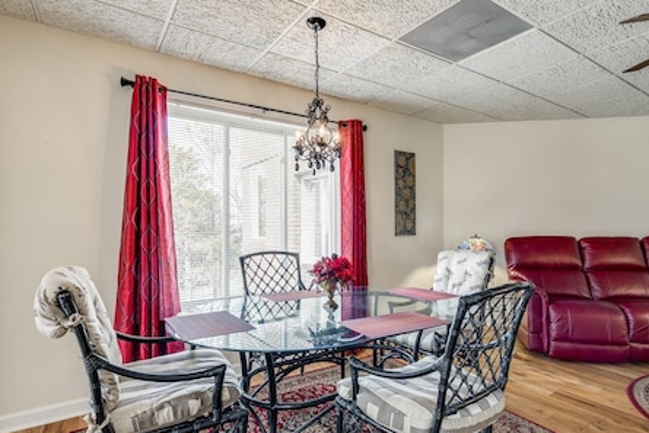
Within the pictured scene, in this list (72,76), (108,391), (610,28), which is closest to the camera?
(108,391)

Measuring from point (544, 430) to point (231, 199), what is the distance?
9.45 ft

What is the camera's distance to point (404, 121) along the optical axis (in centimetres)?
436

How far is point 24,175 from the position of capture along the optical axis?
8.31 ft

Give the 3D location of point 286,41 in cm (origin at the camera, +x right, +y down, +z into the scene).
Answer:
(-25, -124, 272)

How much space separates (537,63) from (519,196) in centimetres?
201

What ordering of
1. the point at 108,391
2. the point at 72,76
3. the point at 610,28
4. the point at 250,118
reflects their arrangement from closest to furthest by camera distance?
the point at 108,391, the point at 610,28, the point at 72,76, the point at 250,118

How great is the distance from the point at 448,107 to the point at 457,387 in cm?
327

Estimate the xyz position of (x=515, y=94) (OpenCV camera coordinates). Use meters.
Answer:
(1.90, -1.20, 3.53)

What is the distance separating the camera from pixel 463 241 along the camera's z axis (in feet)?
14.9

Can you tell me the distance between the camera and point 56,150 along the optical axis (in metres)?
2.62

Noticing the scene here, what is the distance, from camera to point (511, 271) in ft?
12.8

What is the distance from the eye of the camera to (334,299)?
251 cm

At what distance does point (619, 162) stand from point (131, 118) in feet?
16.6

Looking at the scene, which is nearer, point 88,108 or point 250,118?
point 88,108

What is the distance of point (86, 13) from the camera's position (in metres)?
2.46

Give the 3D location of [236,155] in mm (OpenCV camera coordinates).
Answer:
(-757, -540, 3408)

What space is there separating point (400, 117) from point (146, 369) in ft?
11.7

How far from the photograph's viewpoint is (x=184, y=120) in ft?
10.5

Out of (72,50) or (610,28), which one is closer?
(610,28)

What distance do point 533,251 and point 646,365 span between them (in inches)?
56.2

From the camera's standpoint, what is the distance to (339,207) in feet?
12.8
